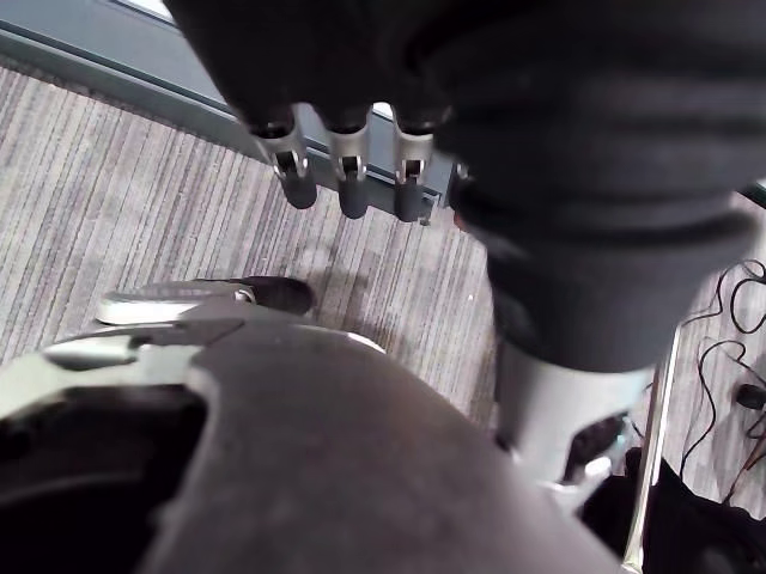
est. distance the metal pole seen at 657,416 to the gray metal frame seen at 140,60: 88.1 cm
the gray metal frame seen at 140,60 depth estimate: 39.2 cm
